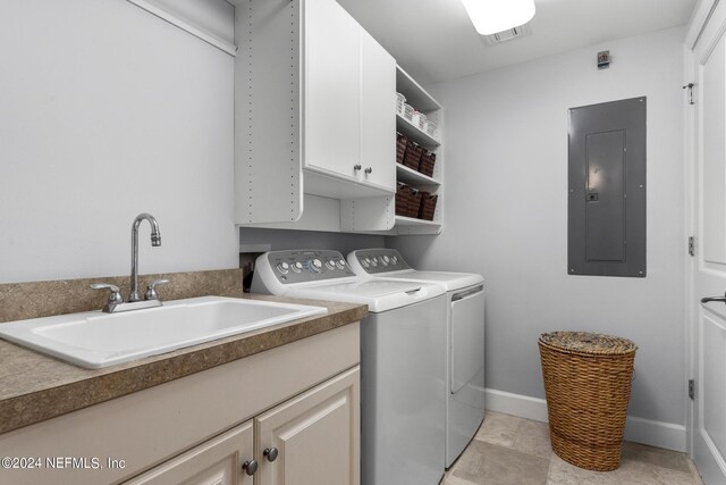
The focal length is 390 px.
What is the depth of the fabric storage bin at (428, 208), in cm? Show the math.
Edges: (429, 193), (427, 220)
Real size ≈ 18.9 cm
Size in pixels = sqrt((429 - 427)^2 + (220 - 193)^2) = 27 px
Depth = focal length * real size / size in pixels = 390 * 18.9 / 27 = 273.0 cm
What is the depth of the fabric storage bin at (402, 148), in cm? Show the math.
Edges: (401, 133), (401, 164)
Real size ≈ 18.0 cm
Size in pixels = 164 - 133 = 31 px
Depth = focal length * real size / size in pixels = 390 * 18.0 / 31 = 226.5 cm
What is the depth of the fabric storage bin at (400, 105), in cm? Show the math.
Edges: (401, 93), (401, 115)
Real size ≈ 12.8 cm
Size in pixels = 115 - 93 = 22 px
Depth = focal length * real size / size in pixels = 390 * 12.8 / 22 = 226.9 cm
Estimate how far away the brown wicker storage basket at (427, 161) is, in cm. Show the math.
Edges: (429, 151), (425, 175)
Real size ≈ 16.9 cm
Size in pixels = sqrt((429 - 425)^2 + (175 - 151)^2) = 24 px
Depth = focal length * real size / size in pixels = 390 * 16.9 / 24 = 274.6 cm
